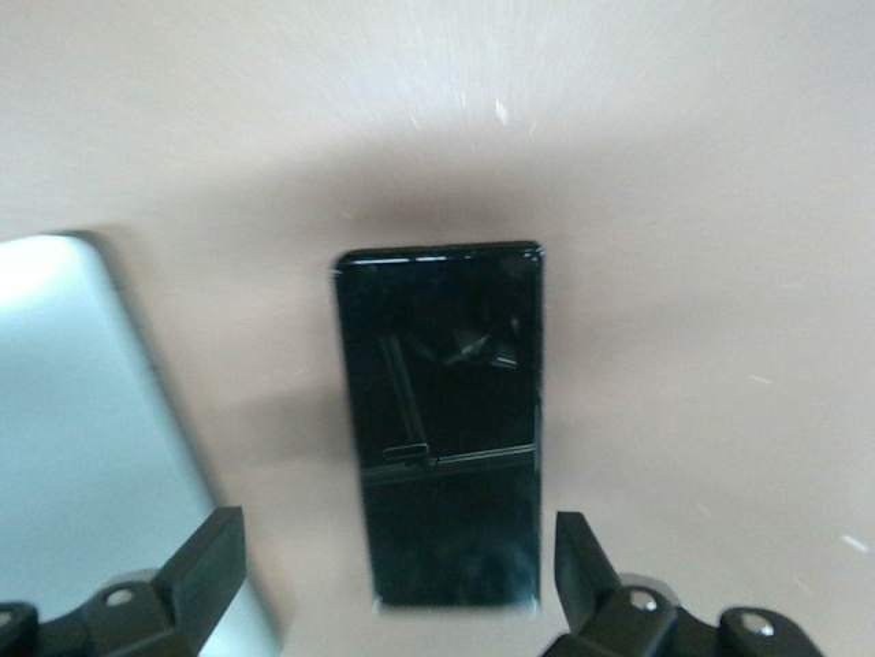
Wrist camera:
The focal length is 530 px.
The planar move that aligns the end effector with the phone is 1.1 centimetres to the right and 2.7 centimetres up.
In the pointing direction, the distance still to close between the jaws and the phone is 2.4 centimetres.
